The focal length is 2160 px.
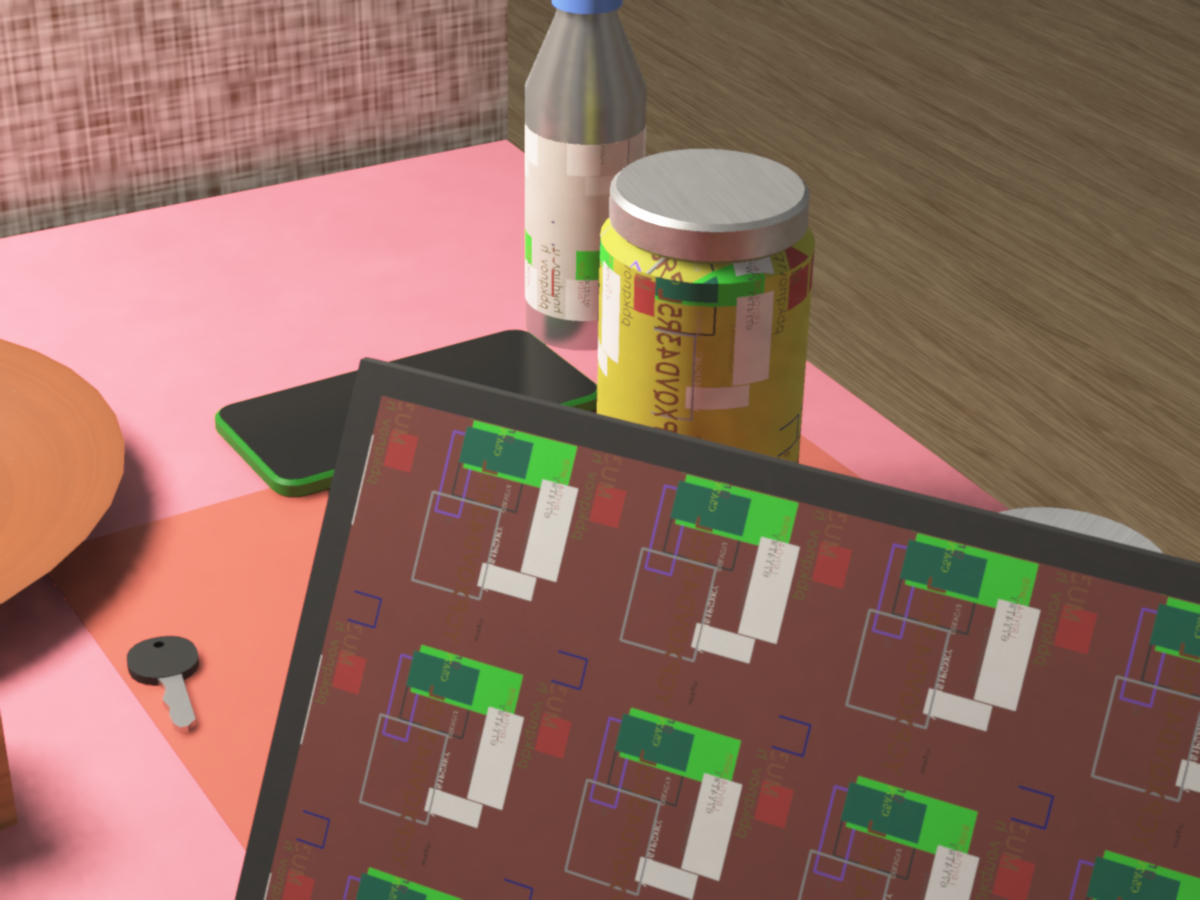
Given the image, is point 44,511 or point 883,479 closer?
point 44,511

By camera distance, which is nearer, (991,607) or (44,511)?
(991,607)

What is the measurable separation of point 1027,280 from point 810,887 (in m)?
2.084

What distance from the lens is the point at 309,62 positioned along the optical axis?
1125 mm

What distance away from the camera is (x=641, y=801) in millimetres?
540

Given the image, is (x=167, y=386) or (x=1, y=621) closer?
(x=1, y=621)

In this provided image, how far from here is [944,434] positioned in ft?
7.273

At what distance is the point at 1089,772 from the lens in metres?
0.500

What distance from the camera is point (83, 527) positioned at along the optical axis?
0.791m

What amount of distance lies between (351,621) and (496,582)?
0.043 metres

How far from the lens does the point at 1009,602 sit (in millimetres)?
509

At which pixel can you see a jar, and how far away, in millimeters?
[707,299], 742 millimeters

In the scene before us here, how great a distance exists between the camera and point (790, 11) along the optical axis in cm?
335.3

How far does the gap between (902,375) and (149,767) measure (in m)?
1.694

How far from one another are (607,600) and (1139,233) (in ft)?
7.324

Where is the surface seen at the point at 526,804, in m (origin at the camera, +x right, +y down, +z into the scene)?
(-0.019, 0.090, 0.551)

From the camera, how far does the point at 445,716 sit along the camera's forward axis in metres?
0.560

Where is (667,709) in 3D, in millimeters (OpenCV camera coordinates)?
(17, 65, 538)
